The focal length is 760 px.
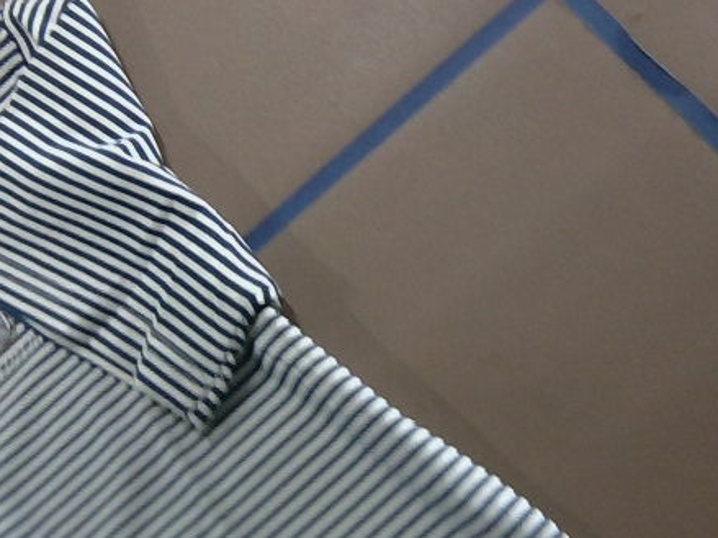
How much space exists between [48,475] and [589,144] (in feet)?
0.882

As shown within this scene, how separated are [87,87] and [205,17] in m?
0.065

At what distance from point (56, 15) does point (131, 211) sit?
111 mm

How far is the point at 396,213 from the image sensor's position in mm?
324

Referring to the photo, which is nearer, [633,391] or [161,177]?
[633,391]

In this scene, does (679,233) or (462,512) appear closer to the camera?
(462,512)

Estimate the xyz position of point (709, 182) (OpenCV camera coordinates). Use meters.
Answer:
(0.139, -0.034, 0.294)

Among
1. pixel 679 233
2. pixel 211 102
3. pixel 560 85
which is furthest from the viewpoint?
pixel 211 102

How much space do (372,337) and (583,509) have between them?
106 mm

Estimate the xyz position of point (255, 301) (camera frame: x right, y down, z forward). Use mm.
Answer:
(-42, 13, 309)

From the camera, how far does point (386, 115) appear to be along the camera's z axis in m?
0.335

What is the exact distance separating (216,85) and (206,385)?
0.467ft

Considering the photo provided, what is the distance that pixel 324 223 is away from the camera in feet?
1.086

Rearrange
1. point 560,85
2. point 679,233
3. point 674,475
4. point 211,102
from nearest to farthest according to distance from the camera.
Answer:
point 674,475
point 679,233
point 560,85
point 211,102

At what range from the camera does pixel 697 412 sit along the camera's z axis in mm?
275

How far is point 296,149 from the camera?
343 mm

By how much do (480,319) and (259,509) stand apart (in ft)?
0.381

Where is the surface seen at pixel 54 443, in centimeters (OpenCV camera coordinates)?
(-13.1, 7.6, 33.2)

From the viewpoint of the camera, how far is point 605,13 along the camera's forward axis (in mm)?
321

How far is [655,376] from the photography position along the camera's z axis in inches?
11.11

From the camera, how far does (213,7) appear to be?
372 mm

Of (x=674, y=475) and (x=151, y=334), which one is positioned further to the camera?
(x=151, y=334)

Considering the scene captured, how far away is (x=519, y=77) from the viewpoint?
12.76 inches
